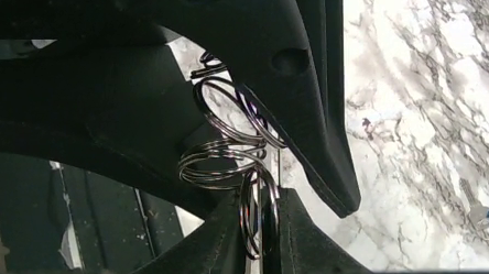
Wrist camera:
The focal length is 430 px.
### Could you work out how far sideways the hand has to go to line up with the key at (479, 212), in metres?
About 0.200 metres right.

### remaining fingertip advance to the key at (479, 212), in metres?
About 0.136 metres.

